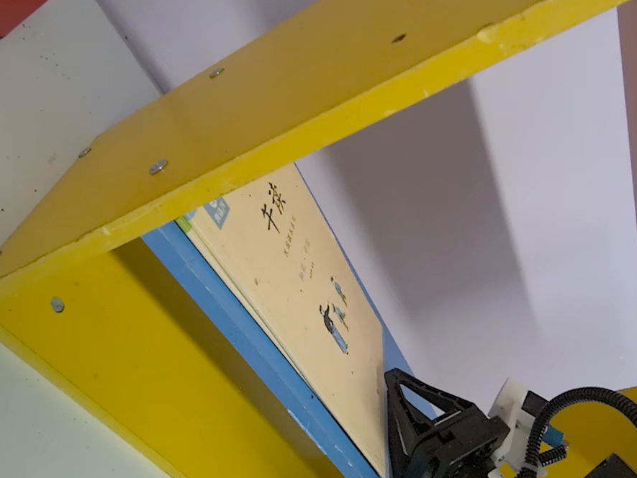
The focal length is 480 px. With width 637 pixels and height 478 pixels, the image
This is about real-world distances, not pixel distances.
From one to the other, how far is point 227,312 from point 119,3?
0.402m

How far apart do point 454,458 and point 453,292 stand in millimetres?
405

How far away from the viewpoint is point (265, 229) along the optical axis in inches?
12.44

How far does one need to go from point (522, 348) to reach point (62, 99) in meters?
0.723

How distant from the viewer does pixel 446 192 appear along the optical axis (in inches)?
24.90

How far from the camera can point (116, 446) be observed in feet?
1.104

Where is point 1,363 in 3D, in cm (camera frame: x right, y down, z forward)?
(-19.0, 7.1, 28.8)

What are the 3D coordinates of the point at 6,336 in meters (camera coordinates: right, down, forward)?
(-0.186, 0.056, 0.288)

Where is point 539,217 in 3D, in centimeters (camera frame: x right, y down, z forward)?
(29.4, -2.3, 64.5)

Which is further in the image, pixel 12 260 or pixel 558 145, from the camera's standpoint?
pixel 558 145

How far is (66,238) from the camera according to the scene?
249 millimetres

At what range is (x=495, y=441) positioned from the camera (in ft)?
1.187

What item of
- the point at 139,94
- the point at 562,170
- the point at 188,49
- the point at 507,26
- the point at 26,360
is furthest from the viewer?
the point at 562,170

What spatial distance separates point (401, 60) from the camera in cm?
19.3

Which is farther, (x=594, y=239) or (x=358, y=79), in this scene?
(x=594, y=239)

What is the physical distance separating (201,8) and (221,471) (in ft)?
1.402

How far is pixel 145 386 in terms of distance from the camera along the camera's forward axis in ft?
1.209

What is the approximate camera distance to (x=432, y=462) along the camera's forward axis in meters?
0.352

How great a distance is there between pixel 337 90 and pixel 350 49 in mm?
42

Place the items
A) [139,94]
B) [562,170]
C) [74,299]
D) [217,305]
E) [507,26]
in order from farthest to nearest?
[562,170], [139,94], [74,299], [217,305], [507,26]

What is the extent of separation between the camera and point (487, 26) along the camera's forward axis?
0.175m

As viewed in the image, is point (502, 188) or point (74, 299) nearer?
point (74, 299)

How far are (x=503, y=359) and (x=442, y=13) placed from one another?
0.715m
